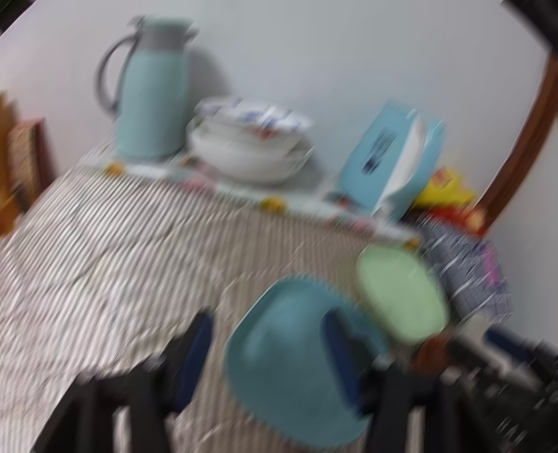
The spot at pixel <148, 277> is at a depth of 0.217 m.
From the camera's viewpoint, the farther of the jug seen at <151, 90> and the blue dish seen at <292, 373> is the jug.
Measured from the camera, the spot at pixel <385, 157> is 0.349 m away.
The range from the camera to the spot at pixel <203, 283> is 0.233 m.
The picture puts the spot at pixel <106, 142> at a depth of 0.371 m.
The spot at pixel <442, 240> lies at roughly 0.332 m from the camera.
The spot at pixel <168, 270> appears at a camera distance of 0.231 m.
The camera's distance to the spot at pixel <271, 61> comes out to 0.372 m.
